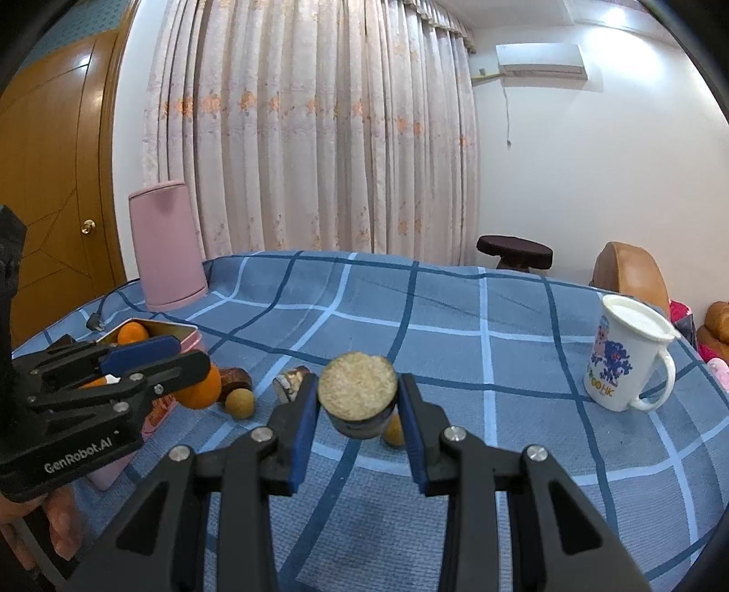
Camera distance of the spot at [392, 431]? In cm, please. The spot at [392, 431] lies at roughly 18.4 centimeters from the camera.
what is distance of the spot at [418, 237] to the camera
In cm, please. The camera is separated from the spot at [418, 237] by 188.4 centimeters.
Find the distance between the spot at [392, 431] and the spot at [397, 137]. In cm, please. The distance from the spot at [392, 431] to the spot at [397, 137] is 176.4 centimeters.
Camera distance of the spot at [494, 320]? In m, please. The camera is separated from the spot at [494, 320] by 0.337 meters.
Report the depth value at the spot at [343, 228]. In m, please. From the viewpoint of this photo, the spot at [343, 228] is 1.479 meters away.
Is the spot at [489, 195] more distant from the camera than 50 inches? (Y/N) Y
